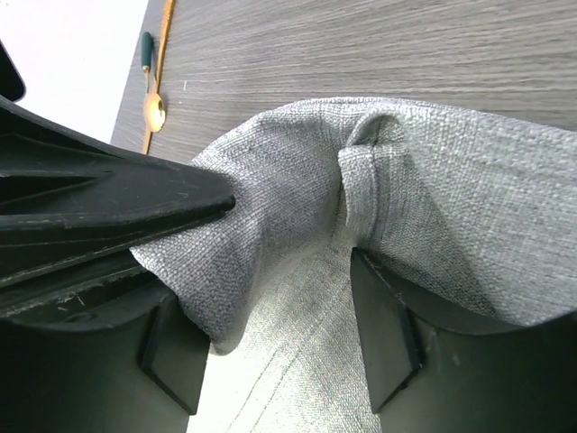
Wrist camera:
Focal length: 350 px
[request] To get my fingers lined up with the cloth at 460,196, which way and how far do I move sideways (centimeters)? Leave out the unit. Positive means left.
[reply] -6
